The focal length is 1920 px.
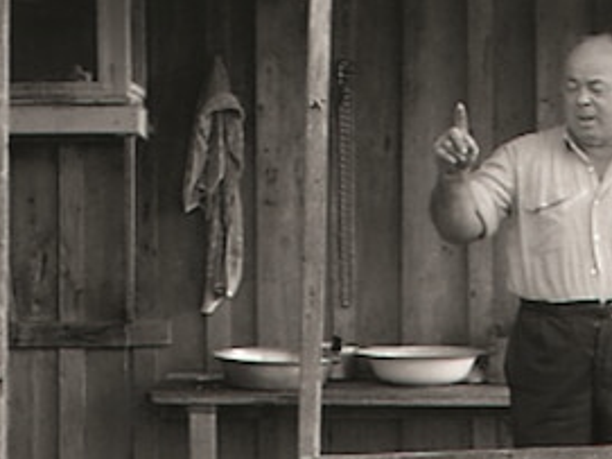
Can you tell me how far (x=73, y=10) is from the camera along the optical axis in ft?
24.4

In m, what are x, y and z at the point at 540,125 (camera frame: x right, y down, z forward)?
(0.93, -0.41, 7.58)

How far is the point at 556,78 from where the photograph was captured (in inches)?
298

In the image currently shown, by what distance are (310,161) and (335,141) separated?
174 cm

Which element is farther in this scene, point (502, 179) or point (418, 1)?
point (418, 1)

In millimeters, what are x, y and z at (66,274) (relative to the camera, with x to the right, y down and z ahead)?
(-944, 180, 7657)

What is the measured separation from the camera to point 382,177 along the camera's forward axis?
7.63m

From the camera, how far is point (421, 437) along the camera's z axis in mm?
7619

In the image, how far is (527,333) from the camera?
5.79 metres

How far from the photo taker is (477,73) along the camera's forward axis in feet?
24.9

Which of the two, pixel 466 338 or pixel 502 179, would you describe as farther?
pixel 466 338

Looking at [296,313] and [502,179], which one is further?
[296,313]

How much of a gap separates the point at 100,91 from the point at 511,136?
161cm

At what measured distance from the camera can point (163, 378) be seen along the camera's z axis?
763 centimetres

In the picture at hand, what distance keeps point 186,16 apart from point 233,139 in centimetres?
56

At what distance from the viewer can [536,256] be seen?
18.9ft

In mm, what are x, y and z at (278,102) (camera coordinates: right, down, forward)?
(-104, -495, 7585)

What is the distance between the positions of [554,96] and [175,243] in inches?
63.3

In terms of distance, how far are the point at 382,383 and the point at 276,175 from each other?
958 mm

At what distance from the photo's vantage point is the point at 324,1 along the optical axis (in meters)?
5.87

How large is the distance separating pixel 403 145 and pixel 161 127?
3.13 ft
